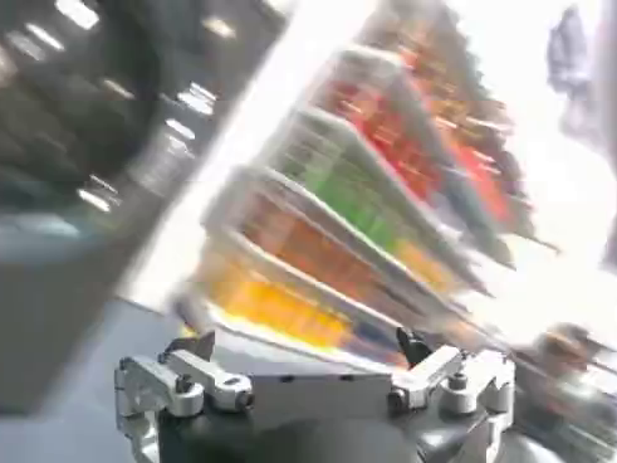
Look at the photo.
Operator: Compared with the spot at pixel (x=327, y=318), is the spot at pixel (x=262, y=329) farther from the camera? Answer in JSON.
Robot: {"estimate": false}
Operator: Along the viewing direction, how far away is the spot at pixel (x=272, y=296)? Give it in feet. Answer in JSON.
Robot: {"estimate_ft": 6.3}
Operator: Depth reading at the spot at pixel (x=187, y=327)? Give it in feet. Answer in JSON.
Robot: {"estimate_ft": 5.6}
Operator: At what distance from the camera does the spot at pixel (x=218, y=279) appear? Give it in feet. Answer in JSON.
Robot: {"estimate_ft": 5.8}
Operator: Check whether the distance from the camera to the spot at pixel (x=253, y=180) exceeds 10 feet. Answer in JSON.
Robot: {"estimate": false}
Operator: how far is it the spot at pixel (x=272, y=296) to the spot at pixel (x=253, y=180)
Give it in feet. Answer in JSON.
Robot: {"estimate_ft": 1.8}
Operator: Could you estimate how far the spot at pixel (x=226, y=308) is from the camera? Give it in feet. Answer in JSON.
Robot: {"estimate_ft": 5.8}
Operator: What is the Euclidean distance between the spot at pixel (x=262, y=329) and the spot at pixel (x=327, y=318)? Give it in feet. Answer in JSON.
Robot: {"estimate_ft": 1.6}
